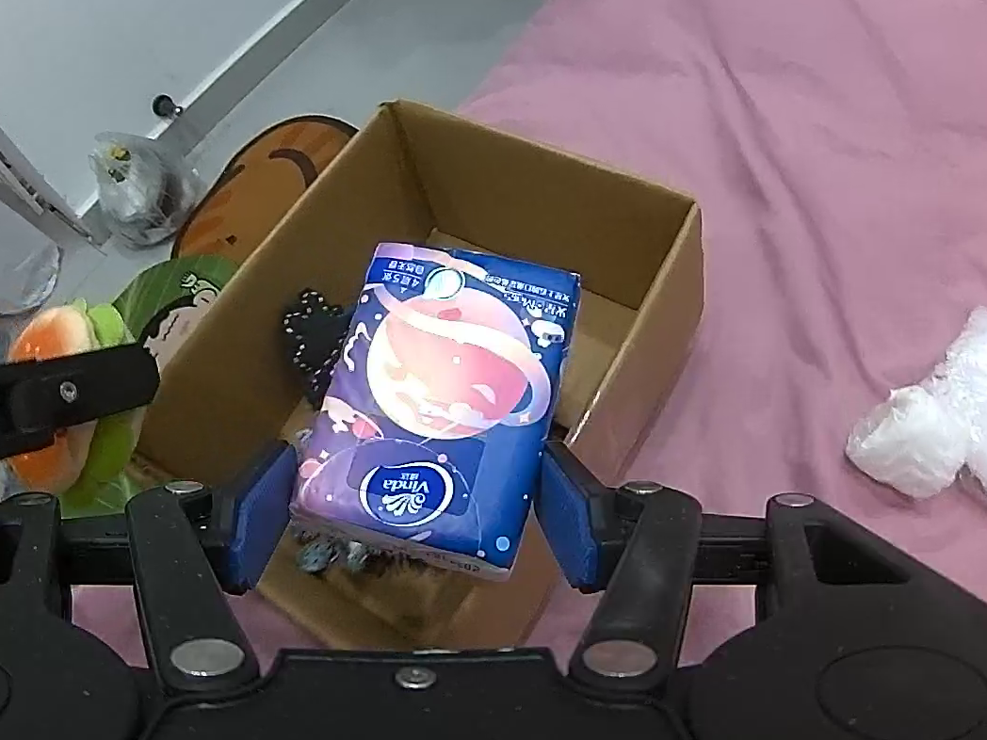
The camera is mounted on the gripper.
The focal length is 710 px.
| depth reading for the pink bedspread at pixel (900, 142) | 0.308 m. |
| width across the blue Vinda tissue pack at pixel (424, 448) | 0.044 m. |
